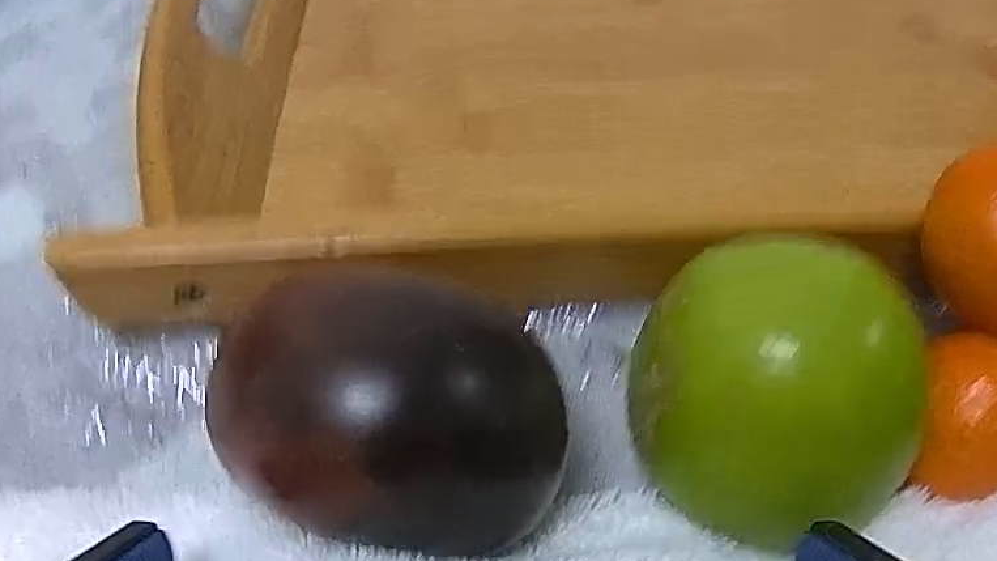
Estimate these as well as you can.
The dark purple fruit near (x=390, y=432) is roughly 6 centimeters across.
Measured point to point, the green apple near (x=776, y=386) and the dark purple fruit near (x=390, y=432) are 7 centimeters apart.
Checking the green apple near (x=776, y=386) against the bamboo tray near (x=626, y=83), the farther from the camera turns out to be the bamboo tray.
